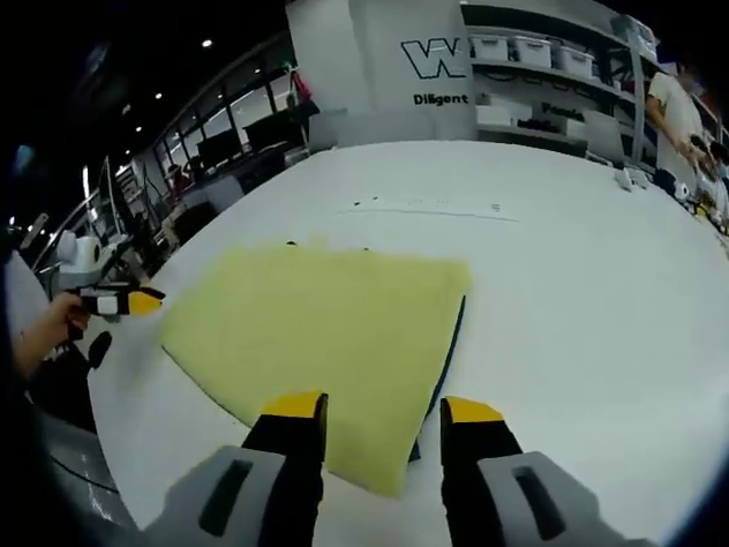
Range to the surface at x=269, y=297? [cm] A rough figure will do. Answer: The depth is 26 centimeters.
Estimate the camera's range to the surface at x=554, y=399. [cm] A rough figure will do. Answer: Maybe 11 centimeters.
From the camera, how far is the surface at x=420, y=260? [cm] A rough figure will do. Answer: I'd estimate 26 centimeters.
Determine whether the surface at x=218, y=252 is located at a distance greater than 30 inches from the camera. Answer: no
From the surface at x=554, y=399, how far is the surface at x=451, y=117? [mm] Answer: They're about 2562 millimeters apart.
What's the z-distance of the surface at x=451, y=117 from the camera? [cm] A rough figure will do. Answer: Maybe 194 centimeters.
